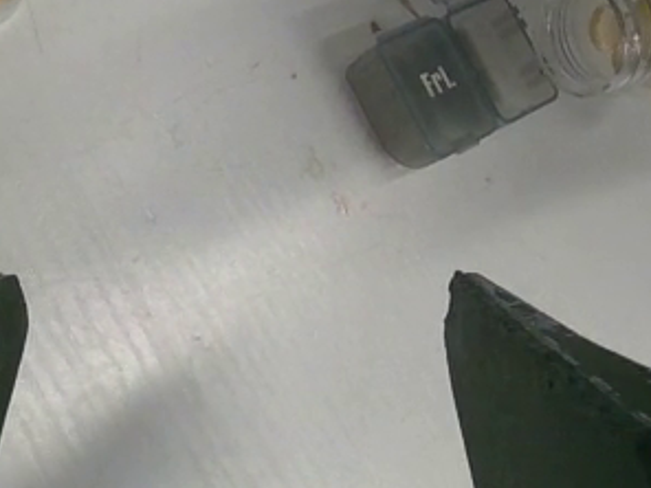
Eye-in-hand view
camera depth of the spot at pixel (627,469) (m)	0.08
the spot at pixel (502,45) vs the spot at pixel (113,383) nearer	spot at pixel (113,383)
depth of the spot at pixel (344,212) (m)	0.25
the spot at pixel (126,300) distance from viewpoint (m)	0.22
the spot at pixel (243,122) camera range (m)	0.24
the spot at pixel (126,300)–the spot at pixel (627,469) distance (m)	0.16
